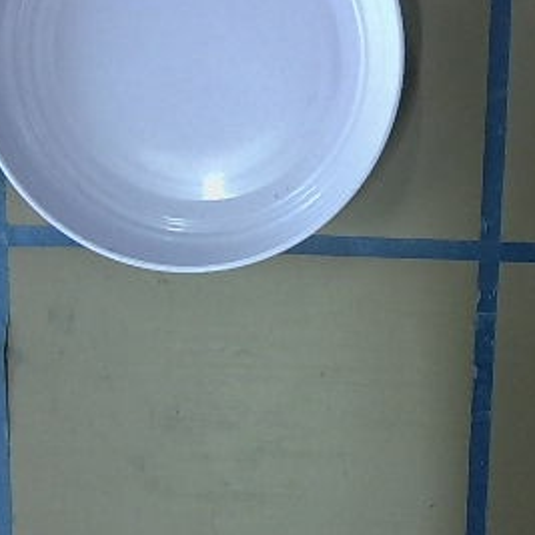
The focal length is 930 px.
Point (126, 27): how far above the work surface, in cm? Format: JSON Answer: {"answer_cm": 0.0}
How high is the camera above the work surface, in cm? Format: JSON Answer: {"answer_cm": 44.2}
